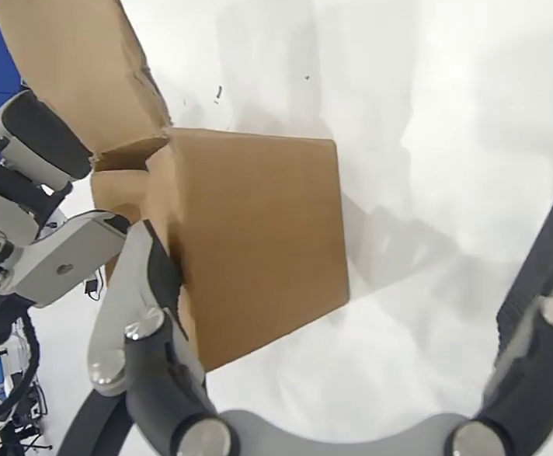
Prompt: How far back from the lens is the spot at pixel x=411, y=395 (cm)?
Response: 16.1

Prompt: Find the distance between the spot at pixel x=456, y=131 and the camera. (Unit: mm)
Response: 127

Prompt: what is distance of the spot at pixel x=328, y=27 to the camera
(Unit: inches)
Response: 6.4

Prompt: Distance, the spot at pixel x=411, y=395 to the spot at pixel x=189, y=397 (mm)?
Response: 123

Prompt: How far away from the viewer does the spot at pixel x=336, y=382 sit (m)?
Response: 0.194

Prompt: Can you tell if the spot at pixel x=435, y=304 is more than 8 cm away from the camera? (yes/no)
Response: Yes.

